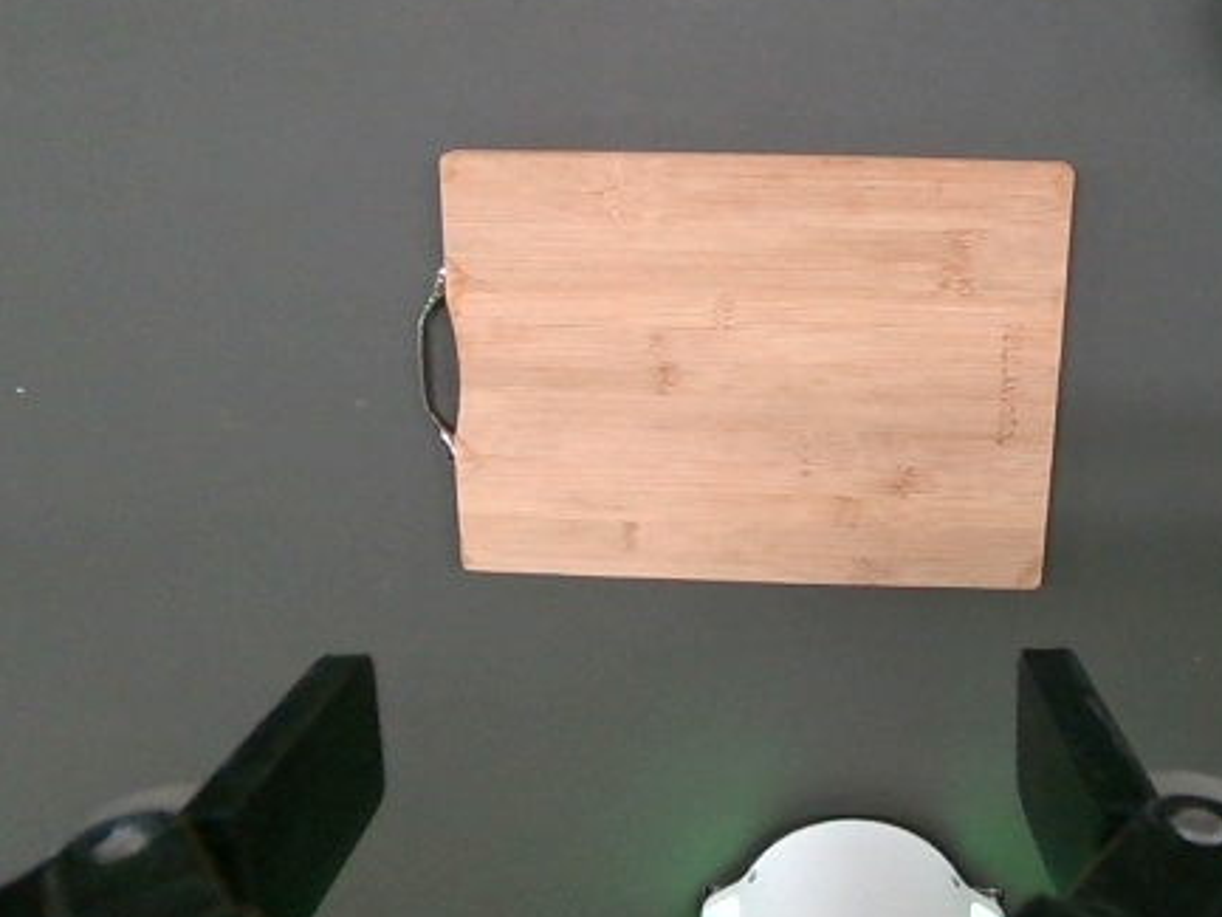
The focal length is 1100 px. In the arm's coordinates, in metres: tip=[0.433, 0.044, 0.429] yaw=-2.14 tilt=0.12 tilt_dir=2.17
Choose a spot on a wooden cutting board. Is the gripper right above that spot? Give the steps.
Wooden cutting board: at (766, 368)
Where the gripper would land: (789, 265)
Error right in the image ~ -0.014 m
Error up in the image ~ -0.056 m
Image right, in the arm's axes = (cos(yaw), sin(yaw)) = (cos(-2.14), sin(-2.14)) = (-0.539, -0.842)
Image up, in the arm's axes = (-sin(yaw), cos(yaw)) = (0.842, -0.539)
Move = error right * image right + error up * image up = -0.014 * (-0.539, -0.842) + (-0.056) * (0.842, -0.539) = (-0.040, 0.042) m
Goal = tip + move = (0.433, 0.044) + (-0.040, 0.042) = (0.393, 0.086) m
Length of the move = sqrt((-0.040)**2 + 0.042**2) = 0.058 m
Lined up (within 0.02 m)? 0.058 >= 0.02, so no
